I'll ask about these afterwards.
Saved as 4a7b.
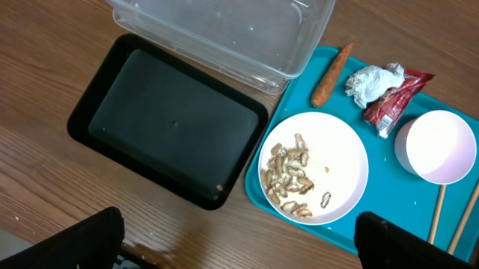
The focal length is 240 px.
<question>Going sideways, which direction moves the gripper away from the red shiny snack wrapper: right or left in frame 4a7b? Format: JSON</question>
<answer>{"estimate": "left"}</answer>
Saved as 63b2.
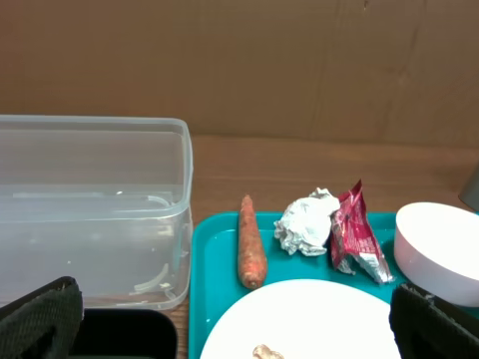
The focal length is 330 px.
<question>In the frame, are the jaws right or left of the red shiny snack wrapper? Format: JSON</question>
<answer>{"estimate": "left"}</answer>
